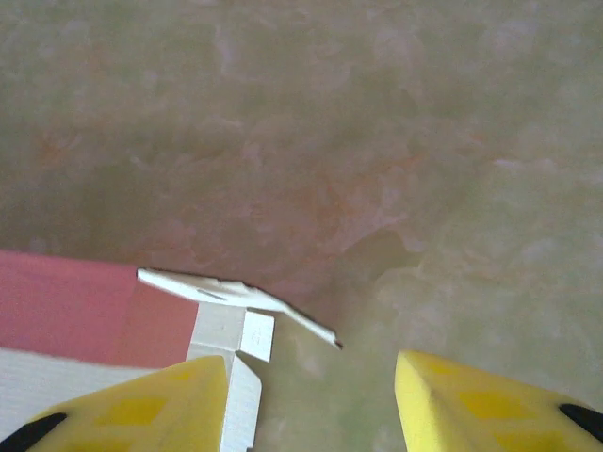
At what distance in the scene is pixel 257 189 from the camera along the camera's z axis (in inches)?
9.40

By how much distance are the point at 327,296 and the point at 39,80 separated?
265 millimetres

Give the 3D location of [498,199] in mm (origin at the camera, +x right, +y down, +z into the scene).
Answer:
(119, -17, 222)

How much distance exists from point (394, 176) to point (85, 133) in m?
0.217

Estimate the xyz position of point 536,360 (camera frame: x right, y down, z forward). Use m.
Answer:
(0.131, 0.075, 0.204)

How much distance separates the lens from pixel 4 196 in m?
0.256

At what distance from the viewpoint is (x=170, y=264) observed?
9.26 inches

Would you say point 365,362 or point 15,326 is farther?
point 365,362

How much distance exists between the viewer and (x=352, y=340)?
0.216 metres

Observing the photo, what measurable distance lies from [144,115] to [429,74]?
0.646ft

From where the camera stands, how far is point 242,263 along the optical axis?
0.757ft

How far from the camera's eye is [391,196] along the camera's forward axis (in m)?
0.229

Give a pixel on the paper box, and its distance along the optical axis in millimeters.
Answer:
[94,311], 102 millimeters

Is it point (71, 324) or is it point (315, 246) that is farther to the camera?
point (315, 246)

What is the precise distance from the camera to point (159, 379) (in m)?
0.077

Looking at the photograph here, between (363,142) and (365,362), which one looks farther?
(363,142)

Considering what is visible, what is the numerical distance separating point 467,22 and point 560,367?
0.733ft

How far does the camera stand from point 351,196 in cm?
23.2
